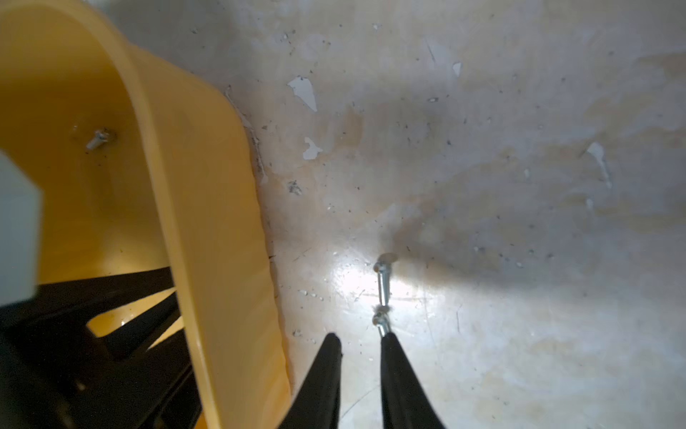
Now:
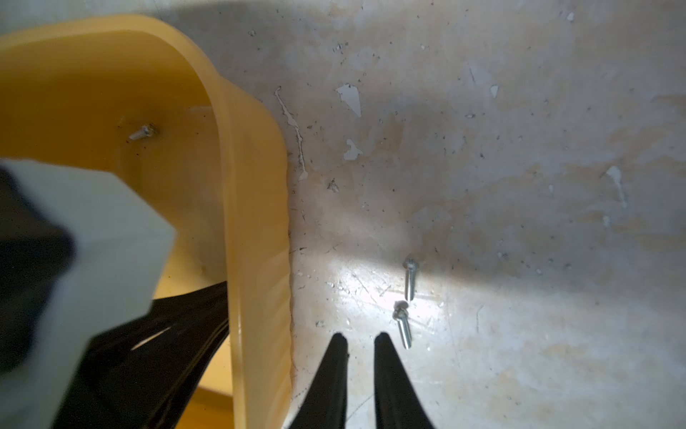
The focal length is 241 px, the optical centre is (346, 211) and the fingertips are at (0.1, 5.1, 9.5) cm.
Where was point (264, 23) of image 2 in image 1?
[205, 17]
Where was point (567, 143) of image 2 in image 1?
[541, 121]
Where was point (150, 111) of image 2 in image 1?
[103, 116]
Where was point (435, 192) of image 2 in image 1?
[402, 187]
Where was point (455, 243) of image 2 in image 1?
[427, 240]
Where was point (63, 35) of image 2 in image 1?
out of view
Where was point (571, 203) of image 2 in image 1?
[550, 187]
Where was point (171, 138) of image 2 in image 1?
[129, 141]
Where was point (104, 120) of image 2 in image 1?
[55, 134]
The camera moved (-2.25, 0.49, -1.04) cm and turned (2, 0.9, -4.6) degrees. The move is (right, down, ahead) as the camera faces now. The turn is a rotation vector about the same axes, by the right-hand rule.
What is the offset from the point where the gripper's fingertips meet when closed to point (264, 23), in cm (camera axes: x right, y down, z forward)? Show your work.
Match in image 1: (205, 17)
Lens distortion: small
With the camera's turn undone = (205, 17) rotated by (-2, -0.9, 4.6) degrees = (219, 18)
Parallax in x = 219 - 264 = -45 px
Pixels from centre = 219 - 346 = -127 px
Depth = (focal length · move right - pixels from centre · move ahead) / parallax = (241 · (-2.25) - (-127) · (-1.04)) / (-45) = (-542.25 - 132.08) / (-45) = -674.33 / (-45) = 15.0 cm
Right of the camera ≈ -5.2 cm
Down from the camera ≈ -11.0 cm
From the fingertips = (right, down, depth) - fingertips = (-5.2, -11.0, 15.0) - (0.1, 5.1, 9.5) = (-5.3, -16.1, 5.5) cm
Is that point where the fingertips would close? no
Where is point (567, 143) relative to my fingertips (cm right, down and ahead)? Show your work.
Match in image 1: (541, 121)
Lens distortion: small
With the camera's turn undone = (541, 121) rotated by (-2, -0.9, 4.6) degrees = (539, 147)
Parallax in x = 539 - 567 = -28 px
Pixels from centre = 539 - 346 = 193 px
Depth = (focal length · move right - pixels from centre · move ahead) / parallax = (241 · (-2.25) - 193 · (-1.04)) / (-28) = (-542.25 - (-200.72)) / (-28) = -341.53 / (-28) = 12.2 cm
Right of the camera ≈ 11.2 cm
Down from the camera ≈ -3.2 cm
From the fingertips = (right, down, depth) - fingertips = (11.2, -3.2, 12.2) - (0.1, 5.1, 9.5) = (11.1, -8.3, 2.7) cm
Is that point where the fingertips would close? no
